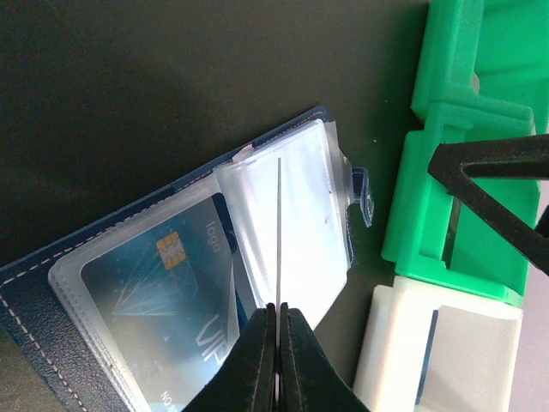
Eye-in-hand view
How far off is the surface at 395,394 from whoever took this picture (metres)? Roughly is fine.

0.24 metres

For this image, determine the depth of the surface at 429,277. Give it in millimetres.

236 millimetres

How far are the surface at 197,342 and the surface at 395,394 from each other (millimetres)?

182 millimetres

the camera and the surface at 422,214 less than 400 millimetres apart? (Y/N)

Y

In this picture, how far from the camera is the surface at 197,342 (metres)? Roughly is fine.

0.12 metres

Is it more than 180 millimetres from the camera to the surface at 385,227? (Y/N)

Y

